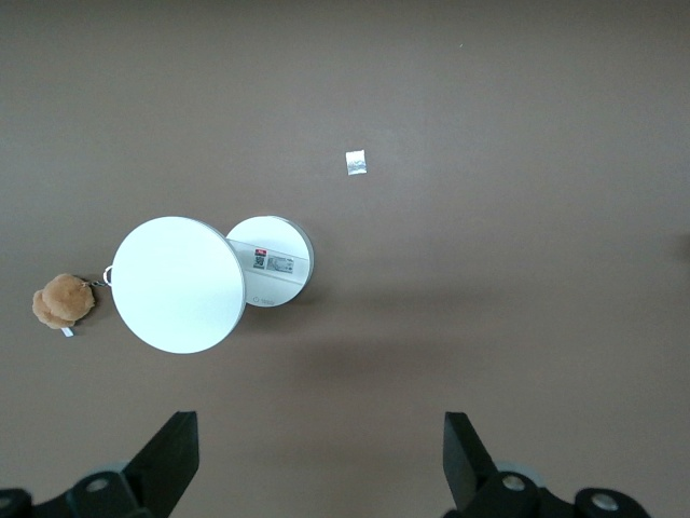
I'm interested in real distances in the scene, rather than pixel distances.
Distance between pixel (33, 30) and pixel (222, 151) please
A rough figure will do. 12 inches
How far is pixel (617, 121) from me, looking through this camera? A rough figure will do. 20 inches
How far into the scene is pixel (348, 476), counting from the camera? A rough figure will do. 24 inches
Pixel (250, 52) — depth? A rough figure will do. 21 inches
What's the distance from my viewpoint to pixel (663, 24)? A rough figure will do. 20 inches
